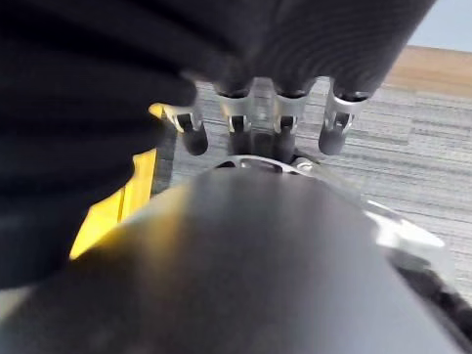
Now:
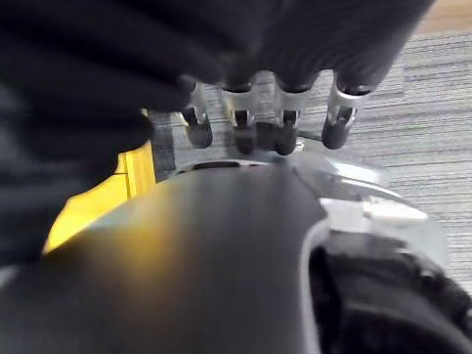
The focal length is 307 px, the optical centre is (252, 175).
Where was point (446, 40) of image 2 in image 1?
[456, 104]
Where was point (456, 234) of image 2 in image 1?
hidden
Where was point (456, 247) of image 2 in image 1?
hidden
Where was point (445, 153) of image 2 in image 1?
[432, 207]
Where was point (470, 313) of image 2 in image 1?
on the gripper
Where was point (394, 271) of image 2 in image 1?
on the gripper
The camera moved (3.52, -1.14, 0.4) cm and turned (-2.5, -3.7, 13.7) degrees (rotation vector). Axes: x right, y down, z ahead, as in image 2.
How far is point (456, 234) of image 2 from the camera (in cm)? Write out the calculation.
Same point in image 1: hidden, so can't triangulate
Estimated depth ~ 63.3 cm
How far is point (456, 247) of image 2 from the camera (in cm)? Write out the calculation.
Same point in image 1: hidden, so can't triangulate
Estimated depth ~ 63.6 cm
